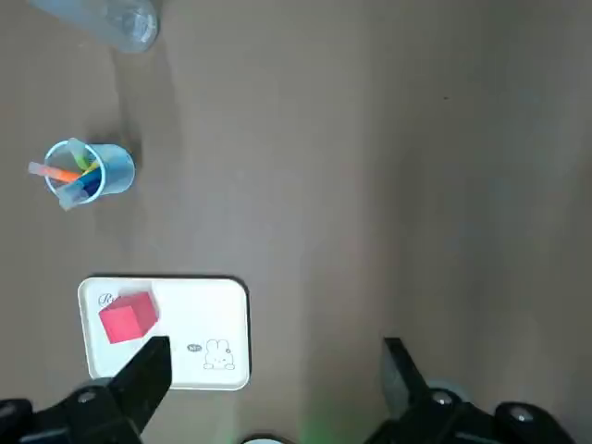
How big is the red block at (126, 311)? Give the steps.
Real size ≈ 8.0 cm
Opposite edges: (121, 296), (136, 338)
Size in pixels = sqrt((136 - 121)^2 + (338 - 296)^2) = 45 px
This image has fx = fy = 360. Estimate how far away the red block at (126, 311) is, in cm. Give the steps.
Depth = focal length * real size / size in pixels = 360 * 8.0 / 45 = 64.0 cm
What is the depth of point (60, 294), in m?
0.653
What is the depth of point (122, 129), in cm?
58.6
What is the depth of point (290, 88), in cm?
56.3
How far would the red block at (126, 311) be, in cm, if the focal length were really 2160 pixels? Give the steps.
Depth = focal length * real size / size in pixels = 2160 * 8.0 / 45 = 384.0 cm
